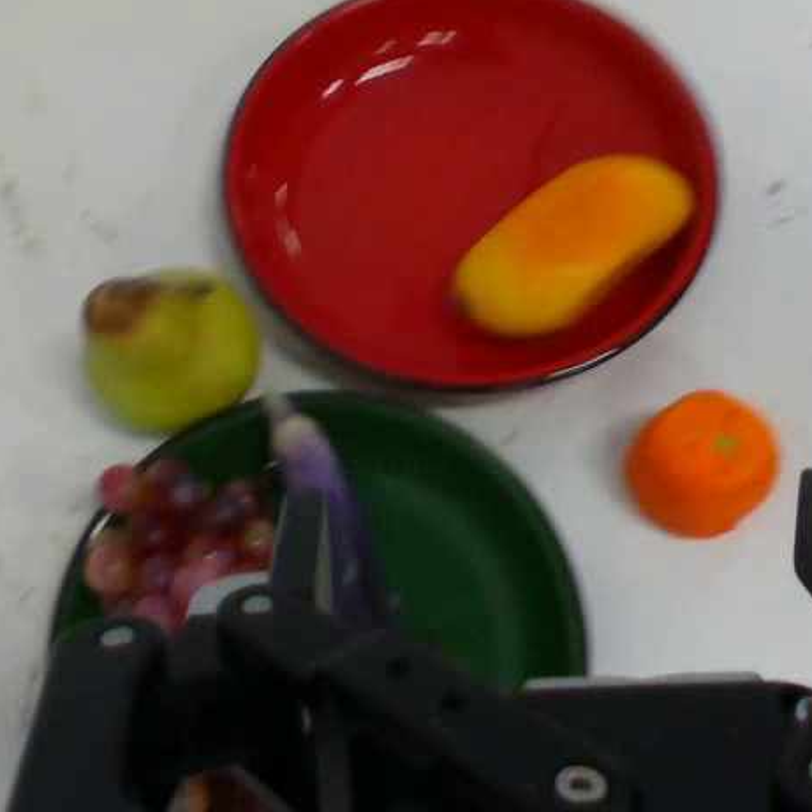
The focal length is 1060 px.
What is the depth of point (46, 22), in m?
0.607
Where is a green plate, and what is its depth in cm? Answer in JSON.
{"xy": [492, 531], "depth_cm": 46.6}
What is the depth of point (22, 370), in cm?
52.1
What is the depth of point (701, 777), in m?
0.101
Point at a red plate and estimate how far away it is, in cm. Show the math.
Pixel: (353, 178)
Edges: (222, 183), (717, 183)
Apparent size = 717 − 222 = 495 px
True size ≈ 23.3 cm
Distance from the camera = focal length × true size / apparent size = 1060 × 23.3 / 495 = 49.9 cm
